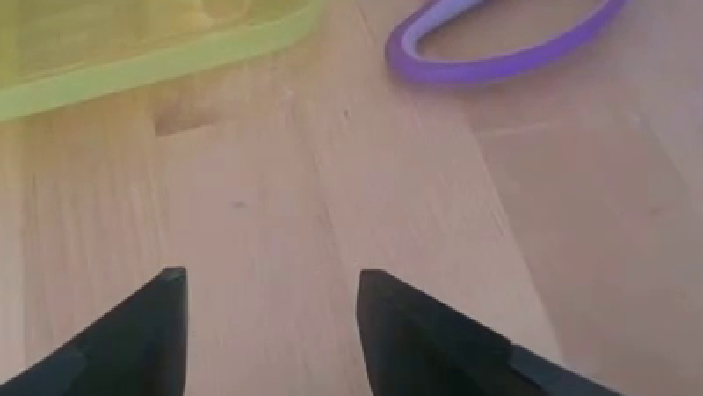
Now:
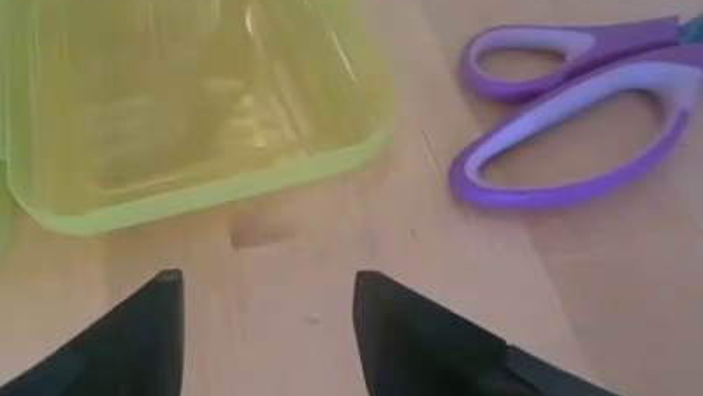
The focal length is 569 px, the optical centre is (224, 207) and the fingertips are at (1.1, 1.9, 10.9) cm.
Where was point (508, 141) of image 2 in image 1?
[448, 14]
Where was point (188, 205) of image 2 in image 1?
[112, 86]
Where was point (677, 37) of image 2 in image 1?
out of view
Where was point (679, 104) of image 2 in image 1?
out of view
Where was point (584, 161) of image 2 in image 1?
[523, 31]
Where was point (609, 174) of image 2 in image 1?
[549, 44]
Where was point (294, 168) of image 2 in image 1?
[226, 42]
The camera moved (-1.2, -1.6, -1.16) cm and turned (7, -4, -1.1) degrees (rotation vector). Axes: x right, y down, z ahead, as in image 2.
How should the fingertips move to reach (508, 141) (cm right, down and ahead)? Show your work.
Same point in image 1: (448, 14)
Lens distortion: small
Without the rotation = (448, 14) rotated by (-7, 4, 1.1) degrees = (490, 89)
Shift in y = 89 - 141 = -52 px
Pixels from centre = 89 - 207 = -118 px
Depth = (focal length * move down - pixels from centre * move ahead) / shift = (569 * (-1.6) - (-118) * (-1.16)) / (-52) = (-910.4 - 136.88) / (-52) = -1047.28 / (-52) = 20.1 cm
Right of the camera = (x - centre x) * depth / focal length = (508 - 224) * 20.1 / 569 = 10.0 cm
Down from the camera = (y - centre y) * depth / focal length = (141 - 207) * 20.1 / 569 = -2.3 cm
Offset = (right, down, depth) - fingertips = (10.0, -2.3, 20.1) - (1.1, 1.9, 10.9) = (8.9, -4.2, 9.2) cm
Between the fingers? no
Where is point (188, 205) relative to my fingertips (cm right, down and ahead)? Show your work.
Same point in image 1: (112, 86)
Lens distortion: small
Without the rotation = (112, 86) rotated by (-7, 4, 1.1) degrees = (156, 156)
Shift in y = 156 - 205 = -49 px
Pixels from centre = 156 - 207 = -51 px
Depth = (focal length * move down - pixels from centre * move ahead) / shift = (569 * (-1.6) - (-51) * (-1.16)) / (-49) = (-910.4 - 59.16) / (-49) = -969.56 / (-49) = 19.8 cm
Right of the camera = (x - centre x) * depth / focal length = (188 - 224) * 19.8 / 569 = -1.3 cm
Down from the camera = (y - centre y) * depth / focal length = (205 - 207) * 19.8 / 569 = -0.1 cm
Offset = (right, down, depth) - fingertips = (-1.3, -0.1, 19.8) - (1.1, 1.9, 10.9) = (-2.4, -2.0, 8.9) cm
Between the fingers? no
